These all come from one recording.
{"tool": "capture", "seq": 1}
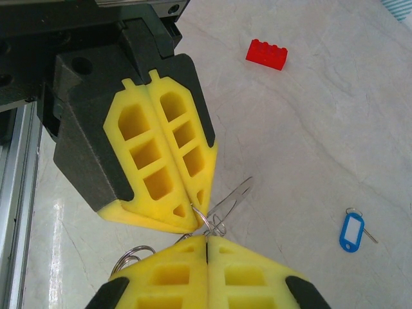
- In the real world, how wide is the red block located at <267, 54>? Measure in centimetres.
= 3
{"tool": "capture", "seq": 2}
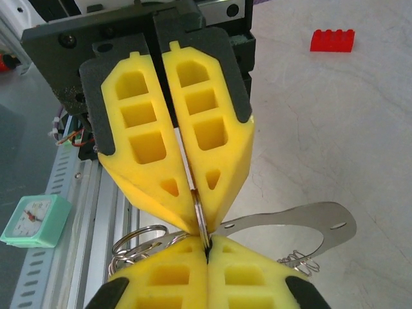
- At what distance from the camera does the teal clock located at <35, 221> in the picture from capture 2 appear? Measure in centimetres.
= 31
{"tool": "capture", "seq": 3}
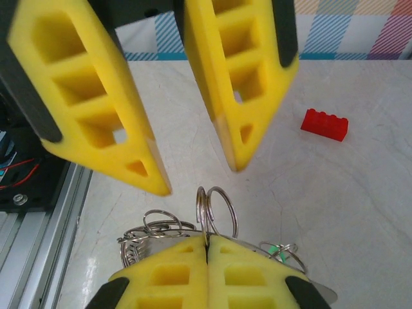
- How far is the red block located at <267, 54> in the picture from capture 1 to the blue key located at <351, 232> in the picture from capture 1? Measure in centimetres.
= 29
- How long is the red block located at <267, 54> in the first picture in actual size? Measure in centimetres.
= 6
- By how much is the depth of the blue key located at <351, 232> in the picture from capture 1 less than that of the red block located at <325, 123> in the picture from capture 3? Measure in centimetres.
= 9
